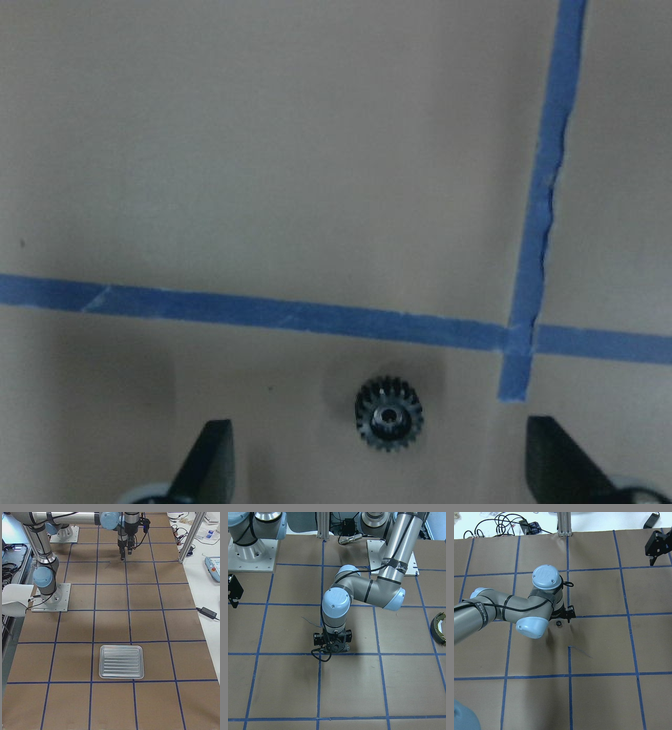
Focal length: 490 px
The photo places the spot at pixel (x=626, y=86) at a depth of 15 cm.
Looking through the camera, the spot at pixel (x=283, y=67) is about 15 cm away.
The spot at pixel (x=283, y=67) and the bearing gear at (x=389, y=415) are 12 cm apart.
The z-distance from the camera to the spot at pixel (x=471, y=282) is 16 cm.
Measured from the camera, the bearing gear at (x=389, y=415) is 16 cm away.
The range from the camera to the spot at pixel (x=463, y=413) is 17 cm.
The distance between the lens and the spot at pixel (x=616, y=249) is 16 cm.
